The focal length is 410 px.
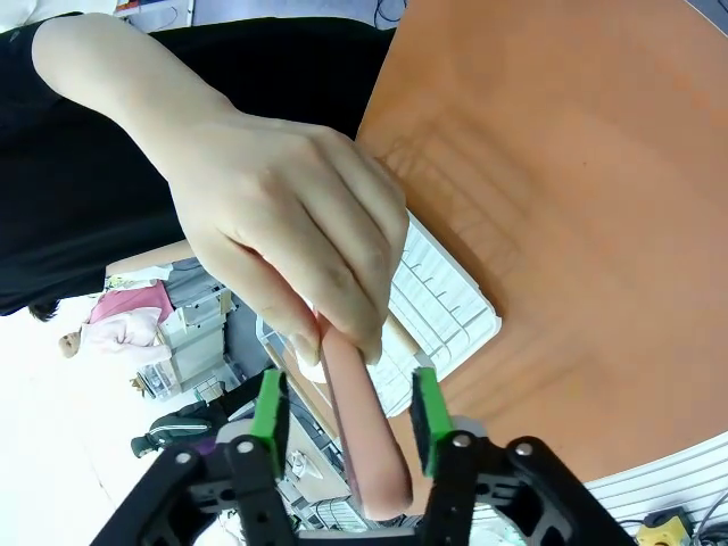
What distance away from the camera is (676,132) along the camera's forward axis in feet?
0.840

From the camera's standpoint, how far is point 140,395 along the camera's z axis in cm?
438.8

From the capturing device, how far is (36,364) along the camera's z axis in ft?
12.094

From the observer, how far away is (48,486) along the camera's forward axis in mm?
3219

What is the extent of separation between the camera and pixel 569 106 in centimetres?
32.6

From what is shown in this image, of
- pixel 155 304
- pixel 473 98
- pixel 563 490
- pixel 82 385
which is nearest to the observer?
pixel 563 490

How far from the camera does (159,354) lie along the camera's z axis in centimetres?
257.3

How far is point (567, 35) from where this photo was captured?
292 millimetres

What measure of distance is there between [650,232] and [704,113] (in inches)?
4.88

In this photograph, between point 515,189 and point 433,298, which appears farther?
point 433,298

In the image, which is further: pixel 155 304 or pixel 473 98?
pixel 155 304

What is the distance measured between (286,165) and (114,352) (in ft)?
9.117

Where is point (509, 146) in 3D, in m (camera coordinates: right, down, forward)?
(0.149, -0.141, 0.396)

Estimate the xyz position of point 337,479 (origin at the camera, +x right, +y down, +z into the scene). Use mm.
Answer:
(-137, 963, 1862)

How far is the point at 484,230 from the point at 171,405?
498.5 cm

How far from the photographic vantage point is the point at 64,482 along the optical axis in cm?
334.3

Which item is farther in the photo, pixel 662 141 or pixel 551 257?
pixel 551 257

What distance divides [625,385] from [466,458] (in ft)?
1.288

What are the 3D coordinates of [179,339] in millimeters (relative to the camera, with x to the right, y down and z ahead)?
(-2085, 643, 4292)

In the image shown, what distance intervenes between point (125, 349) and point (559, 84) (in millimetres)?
2809

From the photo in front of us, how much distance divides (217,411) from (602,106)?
4.094 m

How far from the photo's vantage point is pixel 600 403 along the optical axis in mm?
421

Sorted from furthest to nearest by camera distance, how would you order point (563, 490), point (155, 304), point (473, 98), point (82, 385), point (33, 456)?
point (82, 385), point (33, 456), point (155, 304), point (473, 98), point (563, 490)
